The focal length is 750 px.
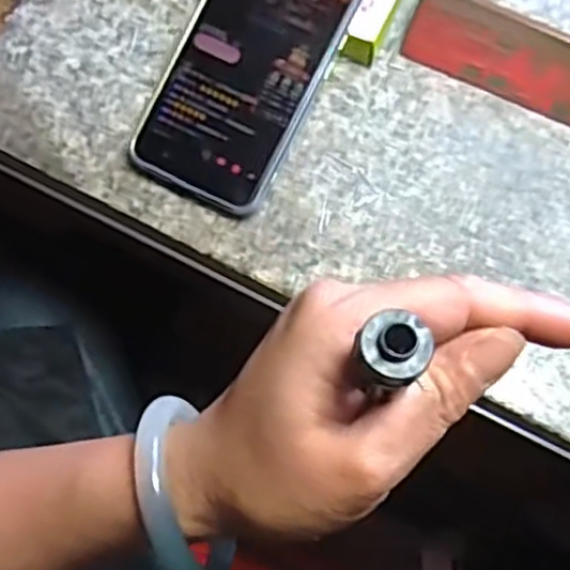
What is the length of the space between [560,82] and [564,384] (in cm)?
15.9

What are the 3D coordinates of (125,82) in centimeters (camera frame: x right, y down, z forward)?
(-8.8, -10.7, 42.8)

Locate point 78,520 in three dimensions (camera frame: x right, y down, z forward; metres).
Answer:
(-0.070, 0.080, 0.242)

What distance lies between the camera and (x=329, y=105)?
425 mm

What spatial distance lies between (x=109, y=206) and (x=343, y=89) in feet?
0.467

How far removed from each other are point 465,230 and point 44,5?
0.266 m

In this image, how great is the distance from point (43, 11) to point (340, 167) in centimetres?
19.1

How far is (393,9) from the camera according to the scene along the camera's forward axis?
425 mm

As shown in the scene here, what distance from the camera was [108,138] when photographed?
416 millimetres

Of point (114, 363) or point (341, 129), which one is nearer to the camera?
point (341, 129)

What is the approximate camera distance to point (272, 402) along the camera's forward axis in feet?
0.679

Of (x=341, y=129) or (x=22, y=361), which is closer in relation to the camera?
(x=341, y=129)

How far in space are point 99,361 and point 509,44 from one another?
312mm

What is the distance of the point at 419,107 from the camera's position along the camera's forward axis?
42.6 centimetres

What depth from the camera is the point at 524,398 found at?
371 mm

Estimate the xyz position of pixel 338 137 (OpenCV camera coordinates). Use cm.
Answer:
(2.8, -7.6, 41.8)

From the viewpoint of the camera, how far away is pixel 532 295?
0.214 metres

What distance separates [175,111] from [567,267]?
21.8cm

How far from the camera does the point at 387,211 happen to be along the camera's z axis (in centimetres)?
40.4

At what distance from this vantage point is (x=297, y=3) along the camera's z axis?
0.411 metres
